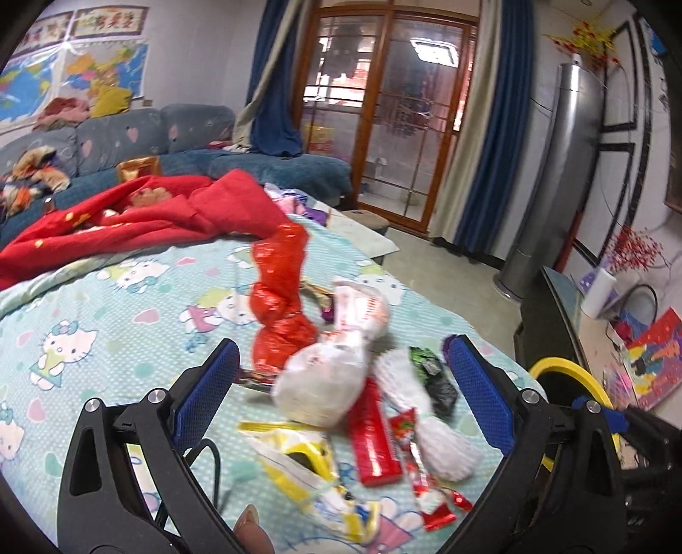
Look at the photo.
- Has the red quilt at (128, 221) got more than 0.8 m of space between it and the camera?
= No.
- Tell me the distance from the viewpoint to the twisted red plastic bag at (278, 293). I need it in metres.
= 0.24
- What's the distance from my viewpoint to the red packet at (375, 435) (metres)?
= 0.17
- Pick the nearer of the white plastic bag at (337, 367) and the tall grey tower at (549, 179).
= white plastic bag
